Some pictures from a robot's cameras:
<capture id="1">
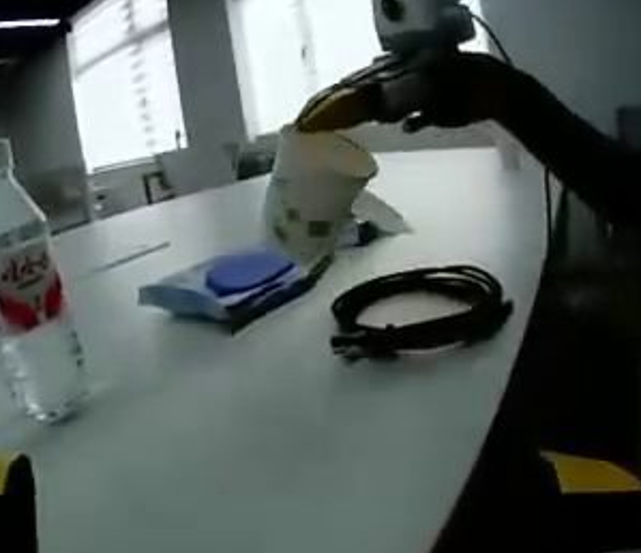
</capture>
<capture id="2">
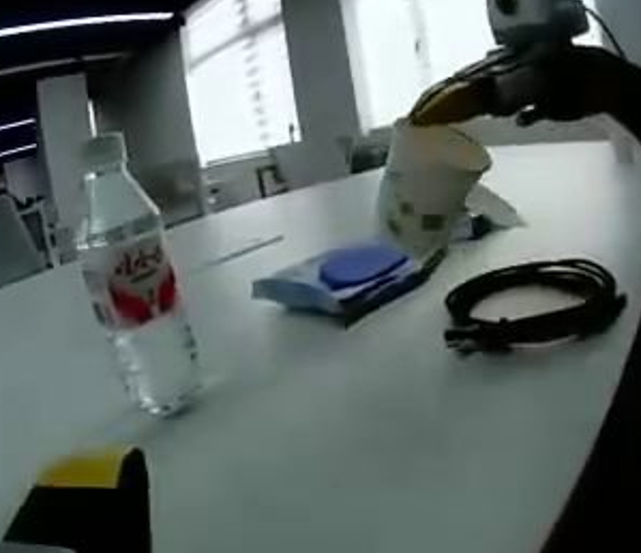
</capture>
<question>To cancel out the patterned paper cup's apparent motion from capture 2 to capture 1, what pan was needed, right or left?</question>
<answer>left</answer>
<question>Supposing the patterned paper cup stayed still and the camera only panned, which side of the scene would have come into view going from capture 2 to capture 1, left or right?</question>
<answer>right</answer>
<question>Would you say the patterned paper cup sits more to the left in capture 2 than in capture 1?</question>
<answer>no</answer>
